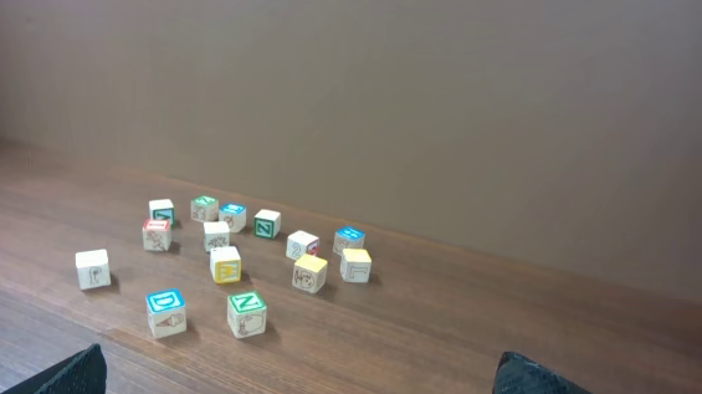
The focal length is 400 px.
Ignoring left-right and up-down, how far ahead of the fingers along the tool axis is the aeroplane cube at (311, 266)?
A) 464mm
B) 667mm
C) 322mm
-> C) 322mm
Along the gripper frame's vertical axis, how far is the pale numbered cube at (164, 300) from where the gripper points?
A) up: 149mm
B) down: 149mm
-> B) down: 149mm
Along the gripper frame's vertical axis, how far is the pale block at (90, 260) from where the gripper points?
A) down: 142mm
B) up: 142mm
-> A) down: 142mm
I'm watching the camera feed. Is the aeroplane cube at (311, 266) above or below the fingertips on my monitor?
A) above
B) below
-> A) above
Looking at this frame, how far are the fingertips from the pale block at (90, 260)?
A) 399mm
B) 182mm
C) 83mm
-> A) 399mm
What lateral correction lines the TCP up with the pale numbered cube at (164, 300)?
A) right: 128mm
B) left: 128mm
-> B) left: 128mm
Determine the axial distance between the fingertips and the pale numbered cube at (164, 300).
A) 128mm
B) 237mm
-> B) 237mm
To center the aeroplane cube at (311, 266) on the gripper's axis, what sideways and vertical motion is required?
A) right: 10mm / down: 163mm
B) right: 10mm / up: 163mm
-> A) right: 10mm / down: 163mm
